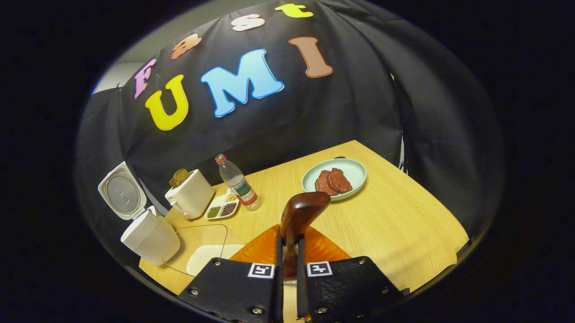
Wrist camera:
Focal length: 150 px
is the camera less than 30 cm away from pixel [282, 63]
No
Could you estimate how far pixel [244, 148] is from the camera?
68.1 cm
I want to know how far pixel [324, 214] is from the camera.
33.6 cm
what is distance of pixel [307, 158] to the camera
66.7 cm
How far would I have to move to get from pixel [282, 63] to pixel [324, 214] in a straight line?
69.2 cm
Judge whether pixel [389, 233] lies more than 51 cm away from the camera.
No
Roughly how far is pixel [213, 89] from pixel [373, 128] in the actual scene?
82.4 cm
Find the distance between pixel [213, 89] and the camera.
53.1 cm
